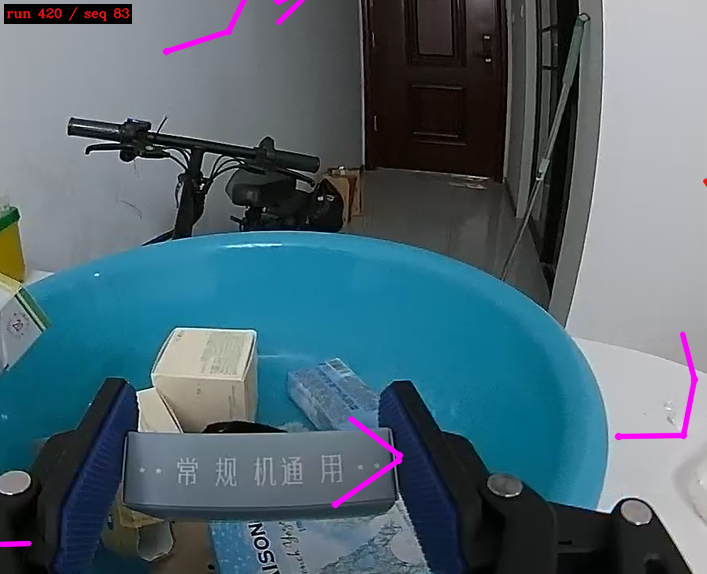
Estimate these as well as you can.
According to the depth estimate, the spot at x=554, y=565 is 6.0 cm from the camera.
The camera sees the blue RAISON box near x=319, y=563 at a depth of 17.2 cm.
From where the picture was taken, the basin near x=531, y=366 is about 24.1 cm away.
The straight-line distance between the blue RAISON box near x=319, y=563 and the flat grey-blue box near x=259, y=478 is 10.0 cm.
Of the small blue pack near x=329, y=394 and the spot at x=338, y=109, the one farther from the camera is the spot at x=338, y=109.
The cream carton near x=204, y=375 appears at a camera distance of 26.4 cm.
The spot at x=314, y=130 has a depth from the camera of 270.6 cm.
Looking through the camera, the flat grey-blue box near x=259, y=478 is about 10.0 cm away.
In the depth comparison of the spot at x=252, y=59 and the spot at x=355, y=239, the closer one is the spot at x=355, y=239.
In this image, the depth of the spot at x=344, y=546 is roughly 18.1 cm.
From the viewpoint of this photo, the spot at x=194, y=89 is 143.3 cm away.
